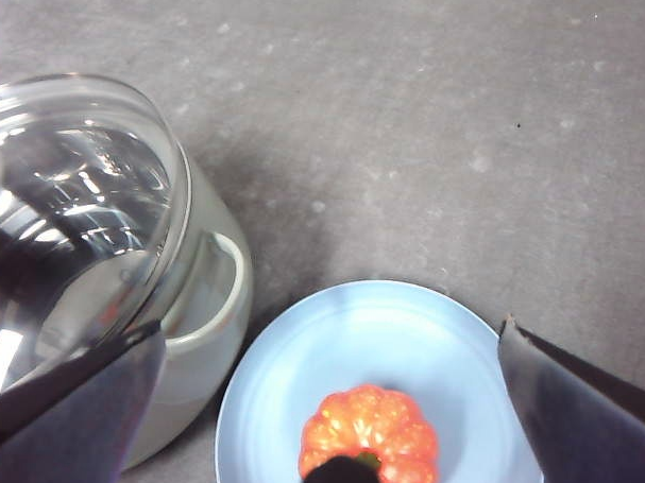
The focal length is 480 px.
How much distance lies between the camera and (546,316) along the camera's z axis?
33.3cm

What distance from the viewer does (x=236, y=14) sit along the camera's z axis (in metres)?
0.60

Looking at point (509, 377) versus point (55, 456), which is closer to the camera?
point (55, 456)

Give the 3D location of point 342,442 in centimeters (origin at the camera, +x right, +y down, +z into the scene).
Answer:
(1.1, 10.9, 26.0)

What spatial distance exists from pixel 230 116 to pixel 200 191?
0.766 feet

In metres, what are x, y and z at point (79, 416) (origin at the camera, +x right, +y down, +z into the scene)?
(-0.045, 0.033, 0.091)

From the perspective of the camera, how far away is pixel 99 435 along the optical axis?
0.10 m

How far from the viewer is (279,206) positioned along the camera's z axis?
1.408 ft

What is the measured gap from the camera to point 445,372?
0.32 metres

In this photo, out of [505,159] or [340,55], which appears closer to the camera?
[505,159]

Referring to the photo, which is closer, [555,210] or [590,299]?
[590,299]

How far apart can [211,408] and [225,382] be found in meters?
0.02

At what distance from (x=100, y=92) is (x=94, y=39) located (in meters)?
0.36

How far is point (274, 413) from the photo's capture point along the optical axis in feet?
1.09

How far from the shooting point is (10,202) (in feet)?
1.20

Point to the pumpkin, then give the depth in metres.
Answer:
(370,428), 0.261 metres

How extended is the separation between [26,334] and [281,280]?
0.20 metres

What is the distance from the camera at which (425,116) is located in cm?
45.4
